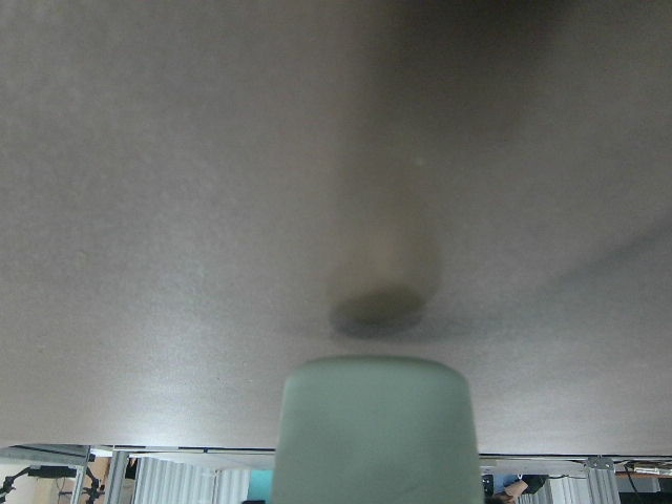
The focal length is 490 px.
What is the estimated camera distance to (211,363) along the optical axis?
0.707ft

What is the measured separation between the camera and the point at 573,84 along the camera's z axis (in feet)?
0.208

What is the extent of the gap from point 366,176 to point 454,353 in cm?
12.6

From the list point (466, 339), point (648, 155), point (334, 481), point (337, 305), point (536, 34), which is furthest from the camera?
point (466, 339)

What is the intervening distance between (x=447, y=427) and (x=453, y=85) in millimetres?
76

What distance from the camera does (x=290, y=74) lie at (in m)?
0.063

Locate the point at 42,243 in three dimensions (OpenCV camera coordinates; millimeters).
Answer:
(-67, -3, 110)

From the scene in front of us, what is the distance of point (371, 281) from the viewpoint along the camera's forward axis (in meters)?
0.127

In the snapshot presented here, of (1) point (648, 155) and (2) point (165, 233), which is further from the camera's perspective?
(2) point (165, 233)

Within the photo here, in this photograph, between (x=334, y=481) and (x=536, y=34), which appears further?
(x=334, y=481)

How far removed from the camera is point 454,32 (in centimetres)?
5.6

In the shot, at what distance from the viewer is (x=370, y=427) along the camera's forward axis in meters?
0.103

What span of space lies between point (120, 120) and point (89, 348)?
5.96 inches

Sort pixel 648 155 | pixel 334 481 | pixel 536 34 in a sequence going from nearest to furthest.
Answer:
pixel 536 34 < pixel 648 155 < pixel 334 481

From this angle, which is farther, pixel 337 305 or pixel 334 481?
pixel 337 305

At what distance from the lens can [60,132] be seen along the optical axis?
0.245ft

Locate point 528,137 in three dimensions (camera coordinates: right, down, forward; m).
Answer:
(0.029, -0.018, 0.073)

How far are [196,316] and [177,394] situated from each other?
15.3 cm

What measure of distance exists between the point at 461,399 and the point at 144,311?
0.098 meters

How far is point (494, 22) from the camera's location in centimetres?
5.5

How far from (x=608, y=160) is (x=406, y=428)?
0.212ft

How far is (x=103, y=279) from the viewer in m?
0.129

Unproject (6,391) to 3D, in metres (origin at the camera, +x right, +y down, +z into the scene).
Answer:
(-0.197, 0.082, 0.290)
